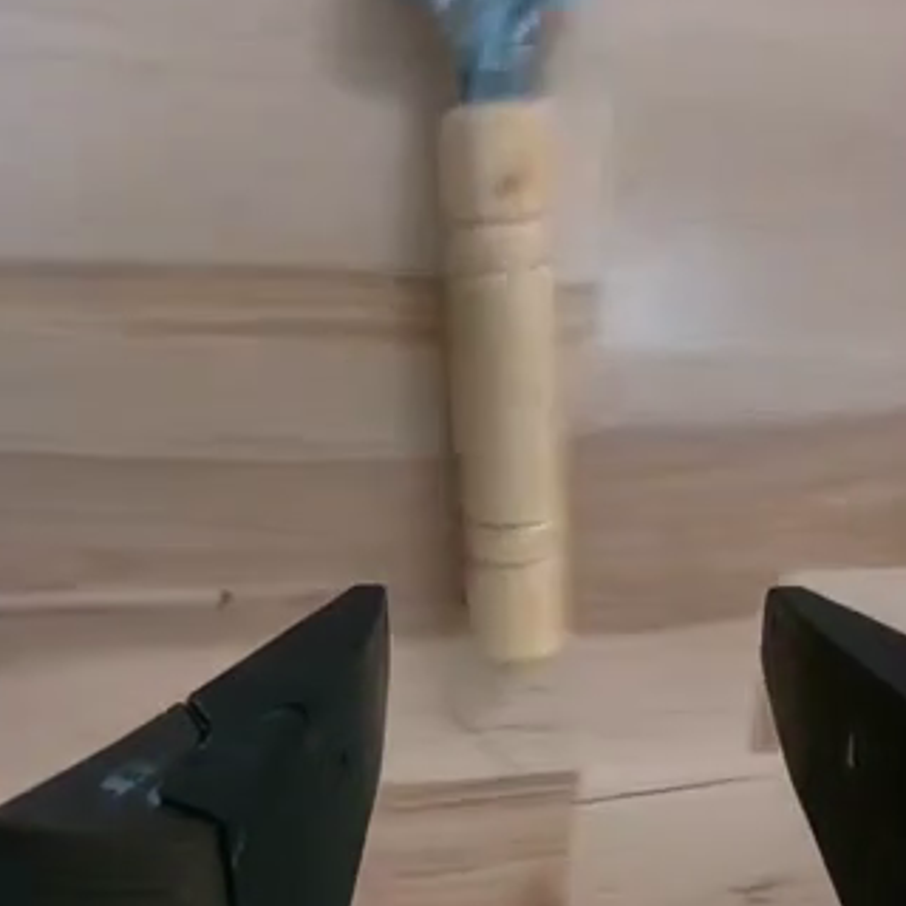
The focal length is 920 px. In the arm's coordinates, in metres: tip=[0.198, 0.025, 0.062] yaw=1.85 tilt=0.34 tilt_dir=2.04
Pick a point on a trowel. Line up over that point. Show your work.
Trowel: at (505, 380)
Spot straight below the gripper: (425, 480)
Error right in the image ≈ 0.011 m
Error up in the image ≈ 0.020 m
Image right, in the arm's axes = (cos(yaw), sin(yaw)) = (cos(1.85), sin(1.85)) = (-0.276, 0.961)
Image up, in the arm's axes = (-sin(yaw), cos(yaw)) = (-0.961, -0.276)
Move = error right · image right + error up · image up = 0.011 · (-0.276, 0.961) + 0.020 · (-0.961, -0.276) = (-0.022, 0.005) m
Goal = tip + move = (0.198, 0.025) + (-0.022, 0.005) = (0.176, 0.030) m
Distance to move = √((-0.022)² + 0.005²) = 0.023 m
Lined up before the move (within 0.02 m)? 0.023 ≥ 0.02, so no
